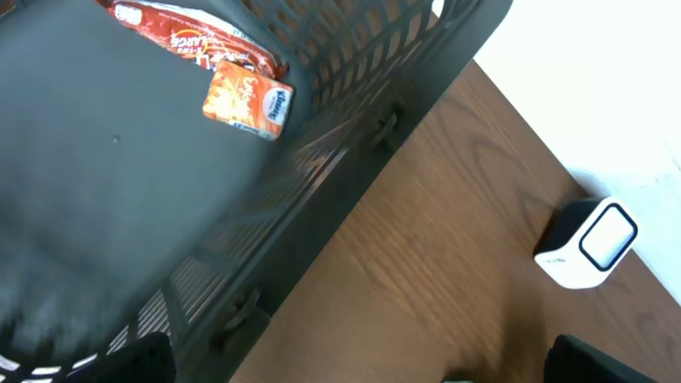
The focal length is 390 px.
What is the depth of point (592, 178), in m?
0.621
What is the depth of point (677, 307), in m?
0.722
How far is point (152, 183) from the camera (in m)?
0.356
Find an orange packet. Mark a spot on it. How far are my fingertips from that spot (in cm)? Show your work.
Where the fingertips would meet: pixel (353, 355), depth ~ 9.5 cm
Orange packet: pixel (248, 99), depth ~ 36.6 cm
Forward = object depth - fingertip depth = 36.6 - 9.5 = 27.1 cm
Right of the fingertips ~ -10.1 cm
Down from the fingertips ~ -14.4 cm
Straight-line distance = sqrt(forward**2 + right**2 + down**2) = sqrt(27.1**2 + (-10.1)**2 + (-14.4)**2) = 32.3 cm
